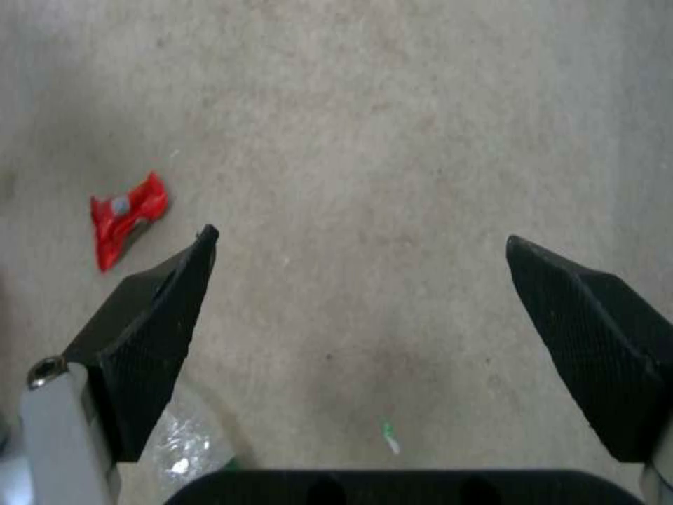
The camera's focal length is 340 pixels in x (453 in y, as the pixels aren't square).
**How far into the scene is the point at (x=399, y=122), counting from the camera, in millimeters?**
344 mm

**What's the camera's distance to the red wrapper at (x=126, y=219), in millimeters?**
306 mm

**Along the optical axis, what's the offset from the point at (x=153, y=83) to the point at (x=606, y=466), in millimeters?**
-47 mm

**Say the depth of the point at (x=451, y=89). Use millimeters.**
358 mm

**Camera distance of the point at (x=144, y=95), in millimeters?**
342 mm

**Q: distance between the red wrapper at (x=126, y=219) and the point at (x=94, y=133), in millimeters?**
82 mm

